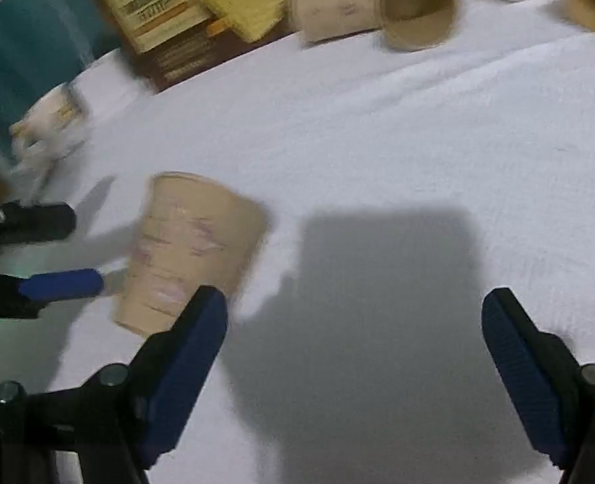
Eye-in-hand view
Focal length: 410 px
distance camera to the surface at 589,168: 17.4 cm.
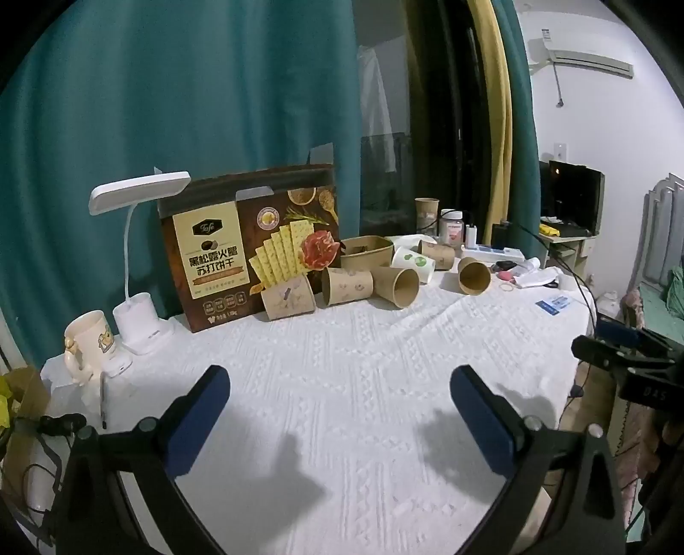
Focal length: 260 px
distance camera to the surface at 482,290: 48.5 cm.
